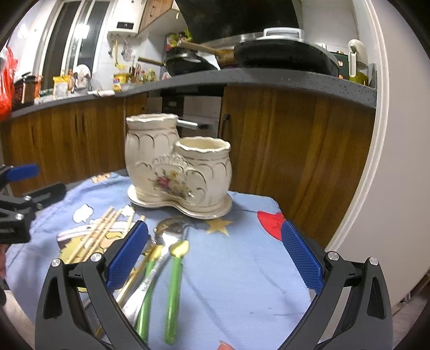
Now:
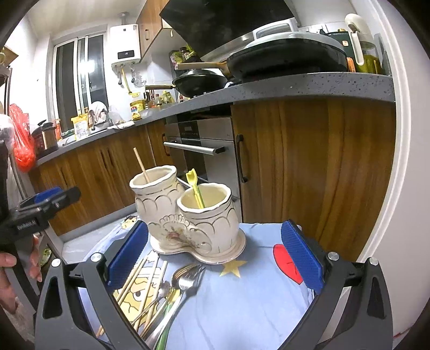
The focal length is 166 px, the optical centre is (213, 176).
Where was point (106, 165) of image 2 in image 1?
[77, 131]
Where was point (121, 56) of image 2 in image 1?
[120, 26]
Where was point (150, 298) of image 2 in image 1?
hidden
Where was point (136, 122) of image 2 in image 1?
[116, 93]
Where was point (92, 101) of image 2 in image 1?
[78, 64]
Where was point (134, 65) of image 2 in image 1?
[128, 39]
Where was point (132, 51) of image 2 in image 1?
[132, 24]
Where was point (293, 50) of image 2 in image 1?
[299, 51]
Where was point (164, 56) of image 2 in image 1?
[160, 37]
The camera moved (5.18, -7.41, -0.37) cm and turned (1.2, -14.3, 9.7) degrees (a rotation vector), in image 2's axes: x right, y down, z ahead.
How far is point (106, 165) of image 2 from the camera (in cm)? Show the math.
Same point in image 1: (77, 131)
Lens distortion: too large to triangulate
Depth ≈ 116.5 cm
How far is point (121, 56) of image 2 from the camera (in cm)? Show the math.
Same point in image 1: (120, 26)
Lens distortion: too large to triangulate
Depth ≈ 124.2 cm
